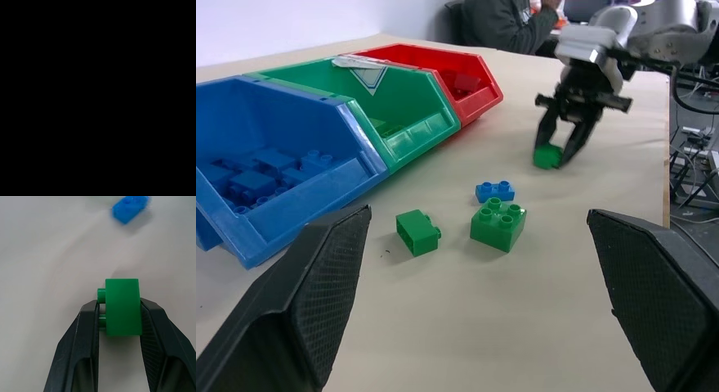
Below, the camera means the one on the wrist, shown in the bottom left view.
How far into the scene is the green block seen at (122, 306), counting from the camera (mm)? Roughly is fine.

85 mm

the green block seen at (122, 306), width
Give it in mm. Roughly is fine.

18 mm

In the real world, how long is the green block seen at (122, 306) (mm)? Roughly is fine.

30 mm

